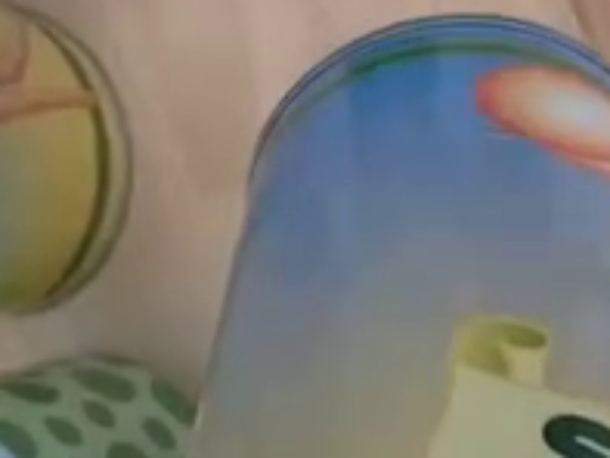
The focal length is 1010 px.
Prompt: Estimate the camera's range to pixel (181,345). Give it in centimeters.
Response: 21.9

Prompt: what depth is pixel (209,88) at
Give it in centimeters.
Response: 21.5

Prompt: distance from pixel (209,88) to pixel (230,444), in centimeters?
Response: 13.4

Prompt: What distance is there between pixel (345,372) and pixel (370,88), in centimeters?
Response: 5.1

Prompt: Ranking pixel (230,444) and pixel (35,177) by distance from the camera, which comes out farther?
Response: pixel (35,177)

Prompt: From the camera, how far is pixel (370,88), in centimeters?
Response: 12.9

